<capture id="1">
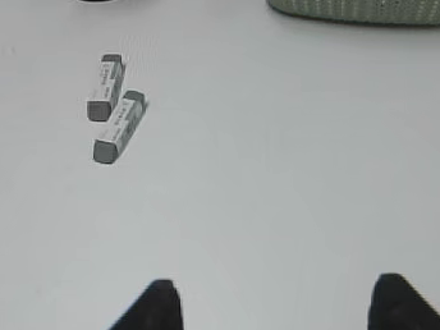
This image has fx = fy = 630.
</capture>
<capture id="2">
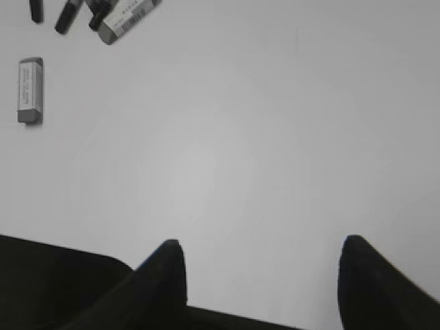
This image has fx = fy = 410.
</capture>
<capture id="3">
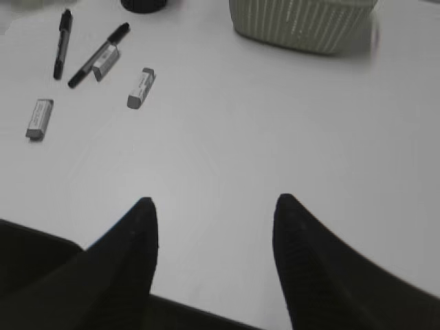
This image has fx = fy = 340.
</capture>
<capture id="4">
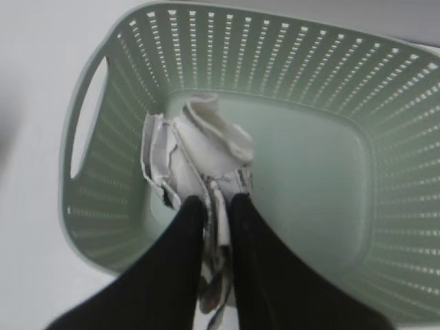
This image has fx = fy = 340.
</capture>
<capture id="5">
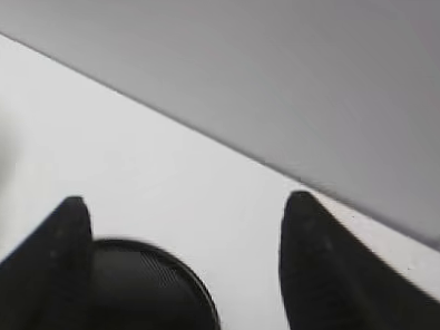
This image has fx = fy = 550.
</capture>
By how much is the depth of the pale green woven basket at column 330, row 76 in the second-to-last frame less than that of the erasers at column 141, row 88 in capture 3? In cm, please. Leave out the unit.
19
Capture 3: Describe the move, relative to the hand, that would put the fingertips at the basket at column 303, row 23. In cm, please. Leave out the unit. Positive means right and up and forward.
[+12, +4, +37]
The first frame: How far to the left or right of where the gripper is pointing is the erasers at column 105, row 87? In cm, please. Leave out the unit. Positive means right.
-12
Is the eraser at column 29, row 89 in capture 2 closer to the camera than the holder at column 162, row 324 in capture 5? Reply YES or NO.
NO
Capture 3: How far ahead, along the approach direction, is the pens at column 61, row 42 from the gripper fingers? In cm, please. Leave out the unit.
38
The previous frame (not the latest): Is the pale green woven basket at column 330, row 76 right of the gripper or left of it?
right
